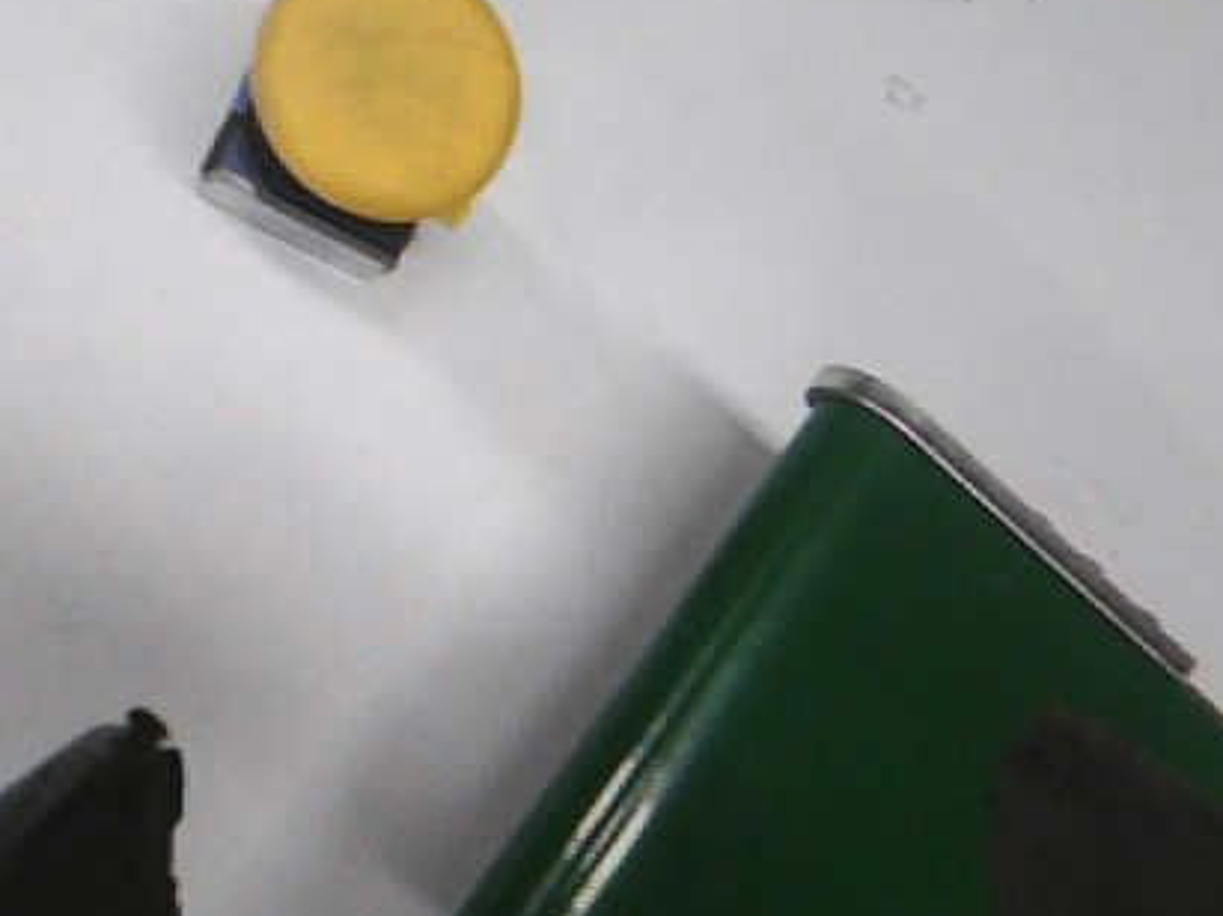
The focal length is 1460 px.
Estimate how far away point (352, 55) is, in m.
0.205
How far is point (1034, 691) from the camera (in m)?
0.246
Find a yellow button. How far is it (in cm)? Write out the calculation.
Pixel: (388, 87)
Edges: (254, 84), (519, 84)
Apparent size = 519 - 254 = 265 px
Real size ≈ 3.8 cm
Distance from the camera = focal length * real size / apparent size = 1460 * 3.8 / 265 = 20.9 cm
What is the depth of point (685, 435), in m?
0.299
